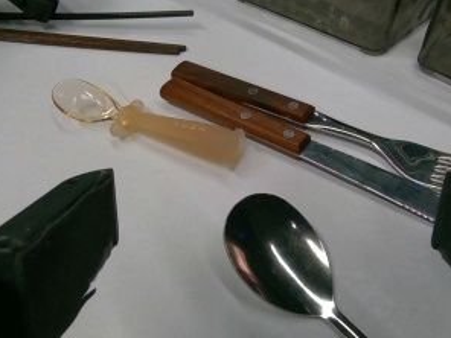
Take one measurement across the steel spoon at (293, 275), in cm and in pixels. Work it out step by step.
True span ≈ 3.0 cm
Opposite edges: (265, 299), (325, 250)
Span in the image = √((325 − 265)² + (299 − 250)²) = 77 px
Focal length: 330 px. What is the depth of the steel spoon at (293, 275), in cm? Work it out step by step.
Distance = focal length × true span / span in the image = 330 × 3.0 / 77 = 12.9 cm
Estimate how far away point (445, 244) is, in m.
0.086
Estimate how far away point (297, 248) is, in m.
0.126
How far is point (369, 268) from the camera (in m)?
0.129
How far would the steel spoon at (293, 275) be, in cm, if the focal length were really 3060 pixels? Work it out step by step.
Distance = focal length × true span / span in the image = 3060 × 3.0 / 77 = 119.2 cm
